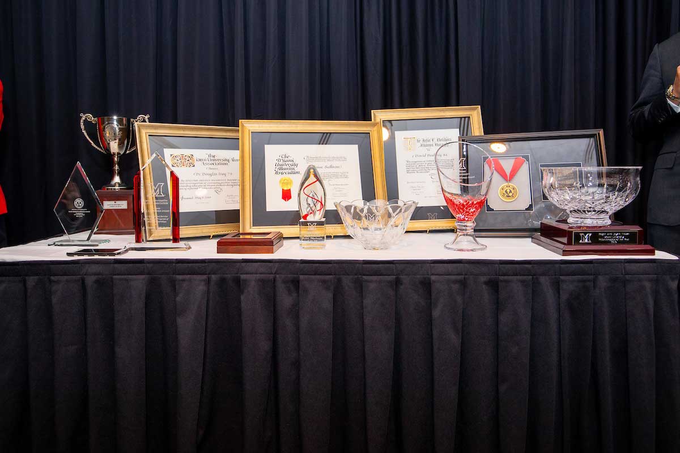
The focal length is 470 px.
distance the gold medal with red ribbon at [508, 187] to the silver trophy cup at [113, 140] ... 1.32 m.
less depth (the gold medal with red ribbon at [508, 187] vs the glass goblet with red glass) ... The glass goblet with red glass.
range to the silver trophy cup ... 1.66 m.
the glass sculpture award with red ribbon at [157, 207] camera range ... 1.28 m.
